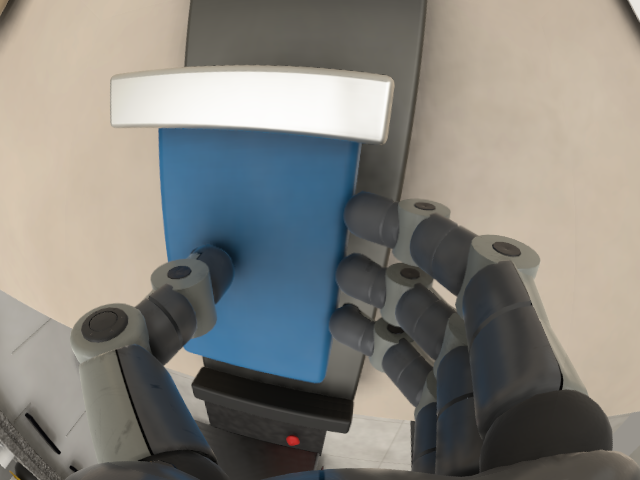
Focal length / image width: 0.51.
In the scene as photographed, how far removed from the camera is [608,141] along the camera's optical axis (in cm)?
18.6

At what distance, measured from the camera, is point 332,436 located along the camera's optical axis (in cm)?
154.9

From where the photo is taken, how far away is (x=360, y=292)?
0.14 metres

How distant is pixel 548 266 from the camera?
240mm

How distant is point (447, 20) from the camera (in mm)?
181

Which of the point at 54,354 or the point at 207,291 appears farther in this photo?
the point at 54,354

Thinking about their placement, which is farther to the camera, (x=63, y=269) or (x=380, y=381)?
(x=63, y=269)

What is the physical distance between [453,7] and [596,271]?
0.27 m

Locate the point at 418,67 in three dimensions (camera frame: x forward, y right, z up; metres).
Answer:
(0.171, 0.059, 0.104)

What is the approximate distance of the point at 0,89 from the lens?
0.829 feet

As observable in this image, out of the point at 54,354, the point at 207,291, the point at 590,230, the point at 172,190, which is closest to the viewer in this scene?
the point at 207,291

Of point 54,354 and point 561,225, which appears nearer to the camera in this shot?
point 561,225

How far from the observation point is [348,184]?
0.14 m

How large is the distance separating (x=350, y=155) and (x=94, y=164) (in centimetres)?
28.5

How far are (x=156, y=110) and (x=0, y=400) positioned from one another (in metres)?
1.25

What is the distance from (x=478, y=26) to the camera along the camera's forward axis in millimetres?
178

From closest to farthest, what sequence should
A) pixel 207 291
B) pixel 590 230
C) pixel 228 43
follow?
pixel 207 291
pixel 228 43
pixel 590 230

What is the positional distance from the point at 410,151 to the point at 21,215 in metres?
0.51

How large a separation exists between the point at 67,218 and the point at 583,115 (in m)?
0.53

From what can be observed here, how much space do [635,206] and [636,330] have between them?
0.17 m

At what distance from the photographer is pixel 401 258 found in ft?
0.41

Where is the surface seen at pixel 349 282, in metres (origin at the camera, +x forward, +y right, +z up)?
(0.144, 0.013, -0.019)

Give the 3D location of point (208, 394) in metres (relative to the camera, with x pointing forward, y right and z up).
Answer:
(0.280, -0.109, -0.151)
